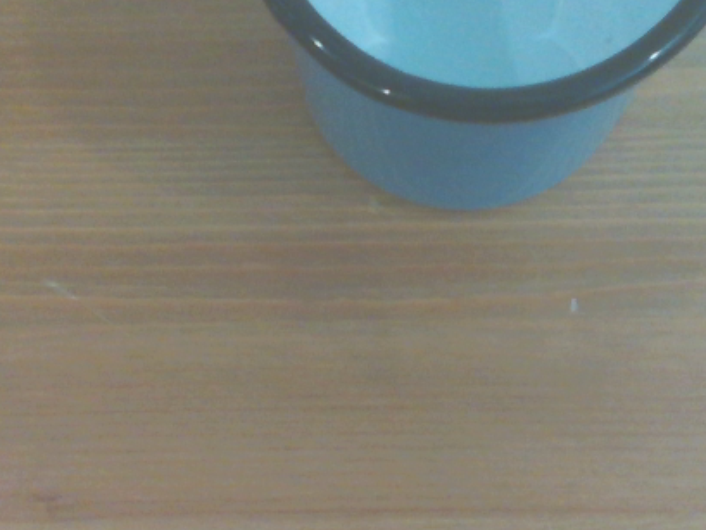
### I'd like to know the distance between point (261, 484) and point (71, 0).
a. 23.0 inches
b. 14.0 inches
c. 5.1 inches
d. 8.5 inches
c

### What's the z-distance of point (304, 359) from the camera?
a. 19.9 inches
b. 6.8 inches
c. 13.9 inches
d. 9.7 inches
d

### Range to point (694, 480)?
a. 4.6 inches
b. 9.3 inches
b

